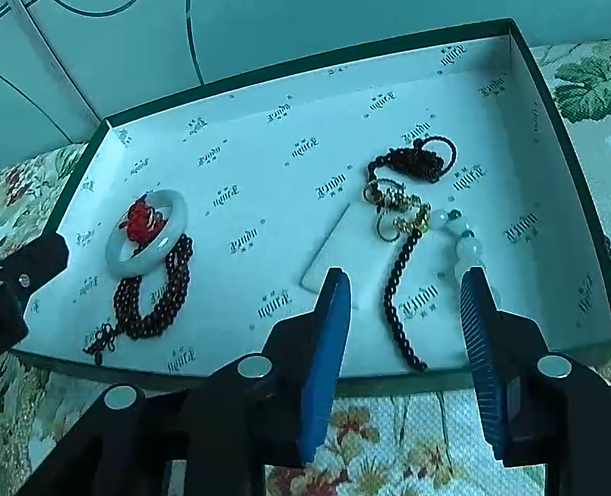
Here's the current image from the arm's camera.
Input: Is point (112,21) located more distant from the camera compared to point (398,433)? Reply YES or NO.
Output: YES
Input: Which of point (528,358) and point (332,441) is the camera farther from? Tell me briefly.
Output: For point (528,358) versus point (332,441), the deeper object is point (332,441).
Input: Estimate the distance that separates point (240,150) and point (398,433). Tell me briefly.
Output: The direct distance between point (240,150) and point (398,433) works out to 21.2 cm.
